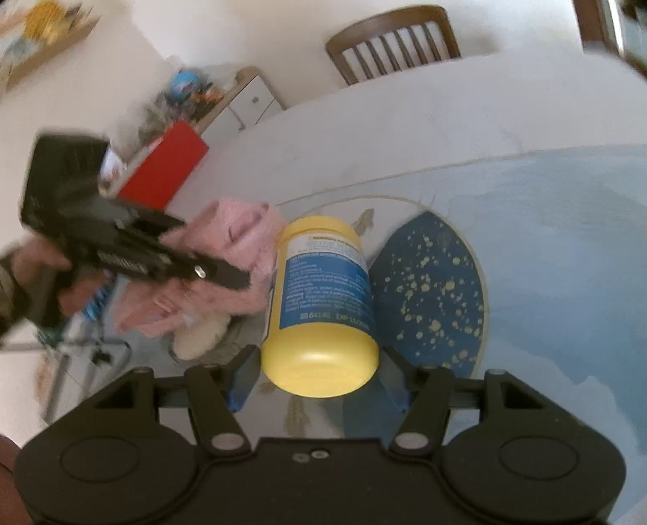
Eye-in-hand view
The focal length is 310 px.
How far does the surface at column 469, row 104 lie from the point of view of this shot? Roughly is fine.

12 in

Please tell me the depth of the surface at column 220, row 249 as seen from the camera. Roughly is fine.

9 in

distance from camera to the surface at column 310, row 40? Roughly is fine.

38 in

Tell me the distance between the camera and the surface at column 487, row 151. Roughly is fine.

10 in

Which sits in front relative to the camera, the surface at column 210, row 415 or the surface at column 136, row 72?

The surface at column 210, row 415

Along the viewing direction, how far away is the surface at column 215, row 298? Roughly is fine.

9 in

Length of the straight line joining the surface at column 220, row 249 and the surface at column 487, row 151? Roughly is fine.

10 in

